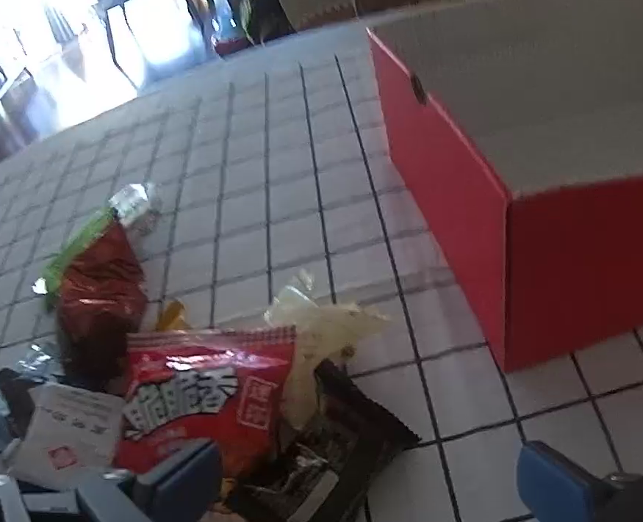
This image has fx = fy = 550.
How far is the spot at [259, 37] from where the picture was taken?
Looks like 204.6 cm.
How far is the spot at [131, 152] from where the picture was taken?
Looks like 53.5 cm.
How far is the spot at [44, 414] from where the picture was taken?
Looks like 26.0 cm.
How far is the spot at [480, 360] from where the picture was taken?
Looks like 26.7 cm.
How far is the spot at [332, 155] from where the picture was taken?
Looks like 43.1 cm.
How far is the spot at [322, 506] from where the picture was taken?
Looks like 20.8 cm.
